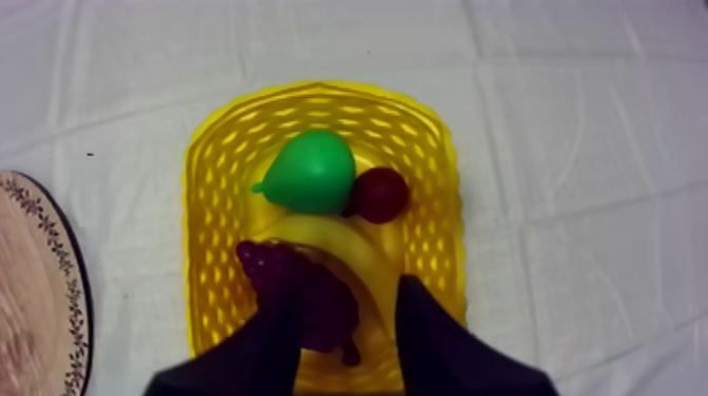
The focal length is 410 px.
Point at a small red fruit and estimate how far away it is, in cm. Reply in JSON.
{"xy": [379, 195], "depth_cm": 31.7}
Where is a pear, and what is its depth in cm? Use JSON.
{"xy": [310, 169], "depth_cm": 30.0}
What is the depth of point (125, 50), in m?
0.363
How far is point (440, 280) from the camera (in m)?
0.285
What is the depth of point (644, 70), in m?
0.400
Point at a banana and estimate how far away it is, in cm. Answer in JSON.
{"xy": [358, 253], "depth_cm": 31.5}
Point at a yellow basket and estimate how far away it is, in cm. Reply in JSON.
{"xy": [211, 190], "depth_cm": 27.8}
